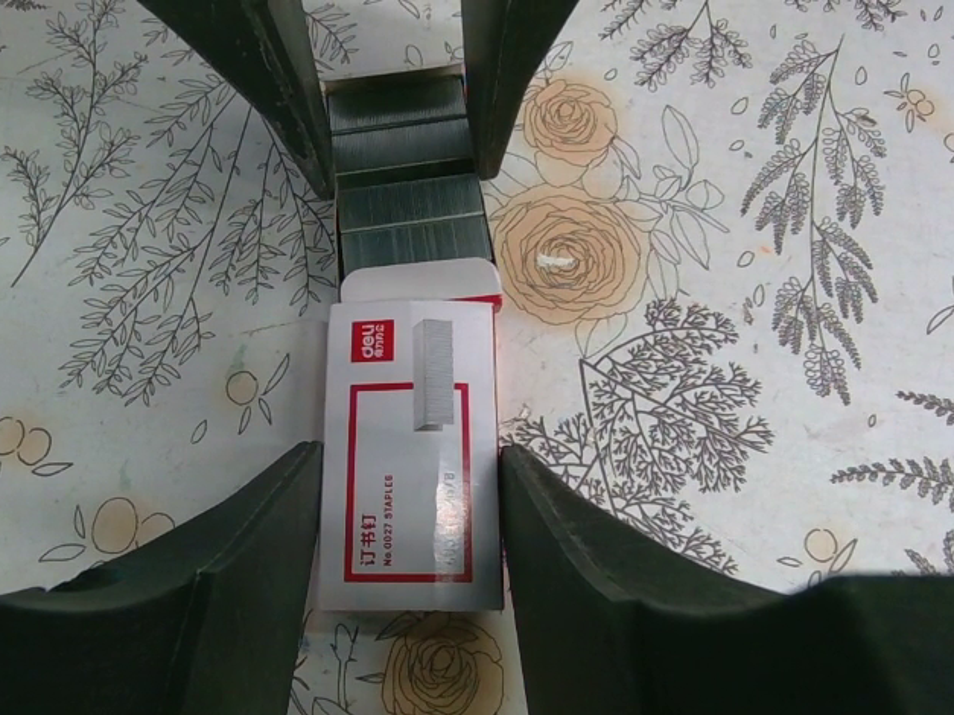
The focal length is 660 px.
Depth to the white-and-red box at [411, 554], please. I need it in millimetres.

135 millimetres

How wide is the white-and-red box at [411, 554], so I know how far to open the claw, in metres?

0.04 metres

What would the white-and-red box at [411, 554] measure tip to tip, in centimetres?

8 centimetres

